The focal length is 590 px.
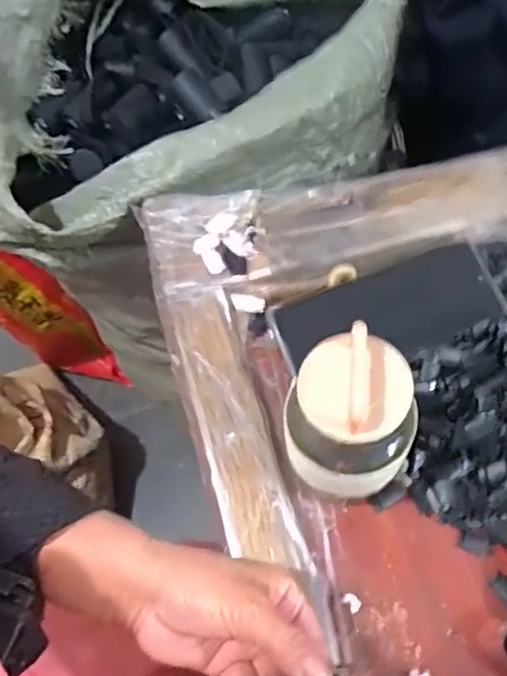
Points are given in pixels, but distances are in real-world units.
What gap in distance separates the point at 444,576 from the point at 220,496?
0.153 metres

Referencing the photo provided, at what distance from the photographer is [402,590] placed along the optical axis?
0.343 meters

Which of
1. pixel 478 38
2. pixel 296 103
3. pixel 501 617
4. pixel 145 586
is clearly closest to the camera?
pixel 145 586

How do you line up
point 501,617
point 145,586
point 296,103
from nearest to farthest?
point 145,586, point 501,617, point 296,103

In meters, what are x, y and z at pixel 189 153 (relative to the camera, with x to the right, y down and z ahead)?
(-0.044, -0.140, 0.501)

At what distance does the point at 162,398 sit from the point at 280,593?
0.594 m

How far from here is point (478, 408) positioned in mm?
369

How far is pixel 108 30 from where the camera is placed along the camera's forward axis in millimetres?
693

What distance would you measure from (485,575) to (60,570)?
24.9 cm

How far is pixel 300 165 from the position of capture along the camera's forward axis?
21.82 inches

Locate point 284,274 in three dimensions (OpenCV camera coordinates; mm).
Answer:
(28, -43, 443)

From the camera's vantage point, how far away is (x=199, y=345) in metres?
0.426

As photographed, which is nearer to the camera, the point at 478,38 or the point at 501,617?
the point at 501,617

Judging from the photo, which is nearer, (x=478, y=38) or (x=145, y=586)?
(x=145, y=586)

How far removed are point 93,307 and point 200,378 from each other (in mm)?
340

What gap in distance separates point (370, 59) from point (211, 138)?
16.9 centimetres

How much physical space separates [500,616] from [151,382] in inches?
23.83

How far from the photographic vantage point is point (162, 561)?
0.947 feet

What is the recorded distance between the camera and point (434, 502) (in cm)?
36.6

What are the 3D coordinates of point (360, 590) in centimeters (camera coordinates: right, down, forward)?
(6.8, 16.0, 34.4)

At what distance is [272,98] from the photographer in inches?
20.99

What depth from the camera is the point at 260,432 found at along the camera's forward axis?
1.277ft
